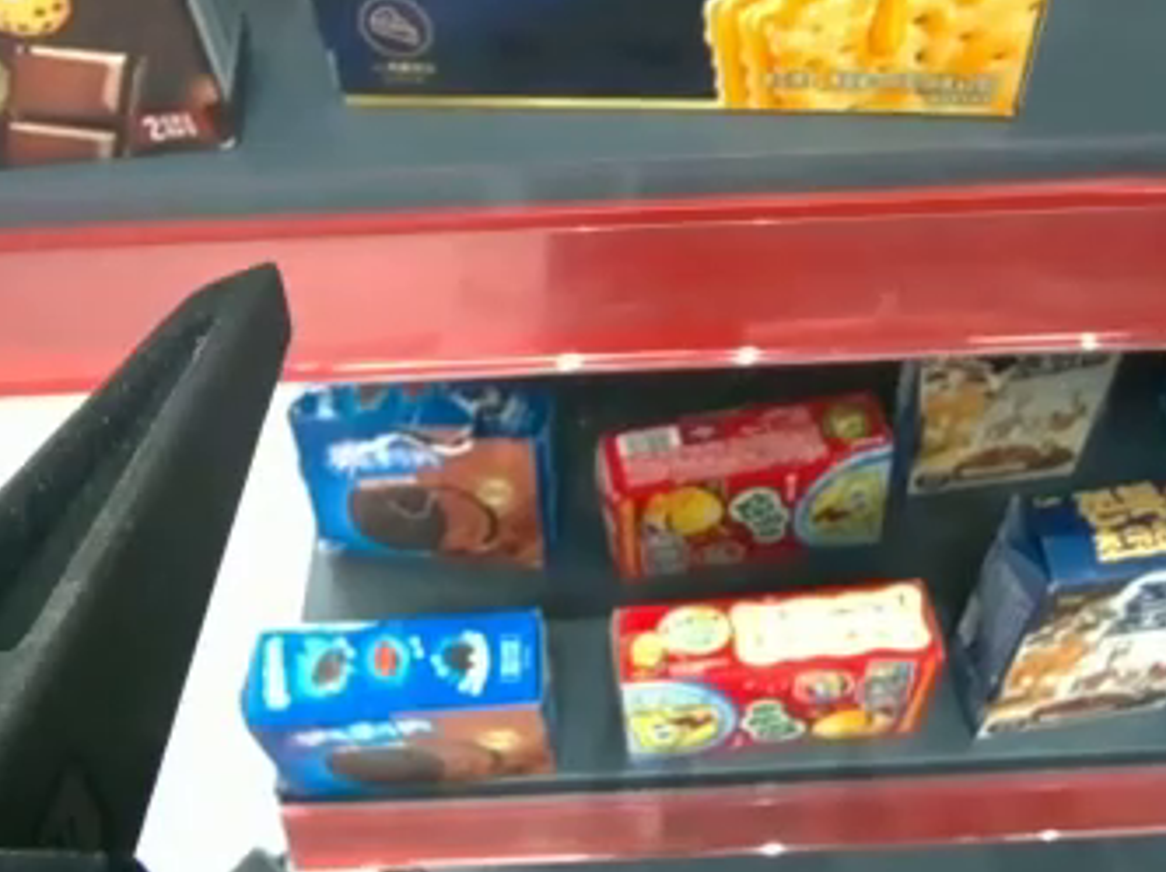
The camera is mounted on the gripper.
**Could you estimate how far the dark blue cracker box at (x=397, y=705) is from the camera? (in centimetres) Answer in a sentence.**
Along the camera's viewing axis, the dark blue cracker box at (x=397, y=705) is 52.6 centimetres out.

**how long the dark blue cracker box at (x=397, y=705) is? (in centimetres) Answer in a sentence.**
The actual length of the dark blue cracker box at (x=397, y=705) is close to 13.7 centimetres.

